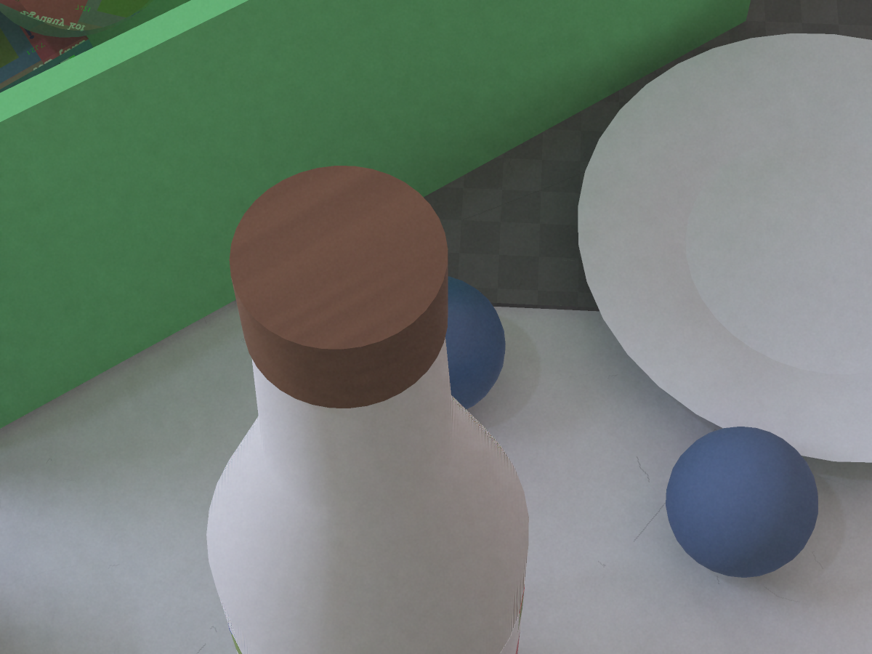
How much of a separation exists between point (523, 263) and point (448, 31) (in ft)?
0.26

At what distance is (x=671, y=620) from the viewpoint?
1.448ft

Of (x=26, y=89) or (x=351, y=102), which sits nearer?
(x=26, y=89)

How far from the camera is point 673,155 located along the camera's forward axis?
50.4cm

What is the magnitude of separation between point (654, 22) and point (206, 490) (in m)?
0.20

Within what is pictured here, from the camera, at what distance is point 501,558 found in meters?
0.29

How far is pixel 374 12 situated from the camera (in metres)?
0.42

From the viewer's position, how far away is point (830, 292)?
48.6 centimetres

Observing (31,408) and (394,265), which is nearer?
(394,265)

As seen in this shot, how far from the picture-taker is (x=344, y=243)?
0.745 feet

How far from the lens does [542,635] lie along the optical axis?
0.44 m

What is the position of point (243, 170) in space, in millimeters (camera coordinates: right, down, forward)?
(-52, -42, 444)

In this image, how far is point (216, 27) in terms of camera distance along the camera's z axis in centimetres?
39.3

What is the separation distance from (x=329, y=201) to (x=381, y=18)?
0.679 feet

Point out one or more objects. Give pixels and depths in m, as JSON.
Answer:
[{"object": "ball", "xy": [742, 501], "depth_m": 0.418}]

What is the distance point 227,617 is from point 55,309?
0.16 metres

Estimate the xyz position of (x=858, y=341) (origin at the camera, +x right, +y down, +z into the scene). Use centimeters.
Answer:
(12.2, 0.4, 47.7)
